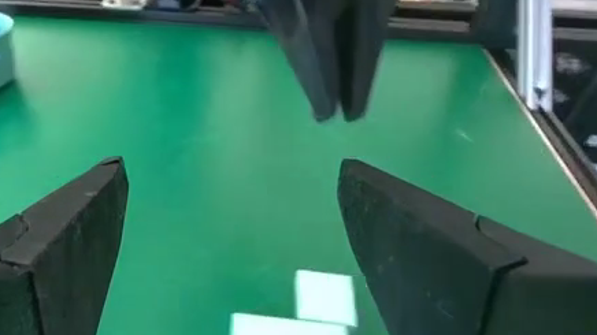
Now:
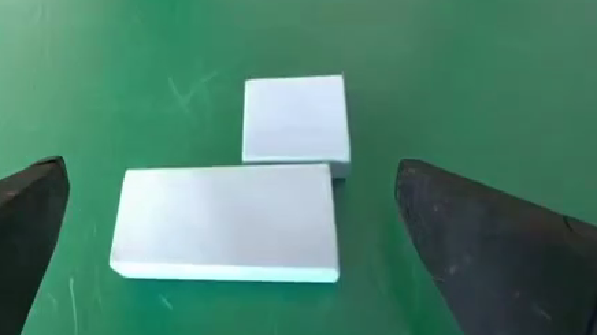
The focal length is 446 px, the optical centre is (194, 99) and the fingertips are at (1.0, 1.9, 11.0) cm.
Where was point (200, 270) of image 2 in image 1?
out of view
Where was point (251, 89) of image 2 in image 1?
[300, 276]
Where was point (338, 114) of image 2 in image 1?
[350, 297]
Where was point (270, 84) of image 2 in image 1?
[311, 274]
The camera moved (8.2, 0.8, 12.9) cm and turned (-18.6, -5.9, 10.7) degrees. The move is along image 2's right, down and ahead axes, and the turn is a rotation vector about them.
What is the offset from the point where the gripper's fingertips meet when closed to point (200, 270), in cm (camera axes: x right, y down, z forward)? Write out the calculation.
Match in image 1: out of view, so can't triangulate
Estimated depth: about 11.0 cm
Right of the camera = (x - centre x) * depth / focal length = (200 - 194) * 11.0 / 446 = 0.1 cm
Down from the camera = (y - centre y) * depth / focal length = (270 - 99) * 11.0 / 446 = 4.2 cm
Offset = (right, down, depth) - fingertips = (0.1, 4.2, 11.0) - (1.0, 1.9, 11.0) = (-0.9, 2.3, 0.0) cm
Between the fingers? no
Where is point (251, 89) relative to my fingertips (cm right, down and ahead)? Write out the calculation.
Match in image 1: (300, 276)
Lens distortion: small
Corrected for the turn = (300, 276) rotated by (18.6, 5.9, -10.7) degrees = (359, 101)
Shift in x = 359 - 251 = 108 px
Pixels from centre = 359 - 194 = 165 px
Depth = (focal length * move right - pixels from centre * move ahead) / shift = (446 * 8.2 - 165 * 12.9) / 108 = (3657.2 - 2128.5) / 108 = 1528.7 / 108 = 14.2 cm
Right of the camera = (x - centre x) * depth / focal length = (251 - 194) * 14.2 / 446 = 1.8 cm
Down from the camera = (y - centre y) * depth / focal length = (89 - 99) * 14.2 / 446 = -0.3 cm
Offset = (right, down, depth) - fingertips = (1.8, -0.3, 14.2) - (1.0, 1.9, 11.0) = (0.8, -2.2, 3.2) cm
Between the fingers? no
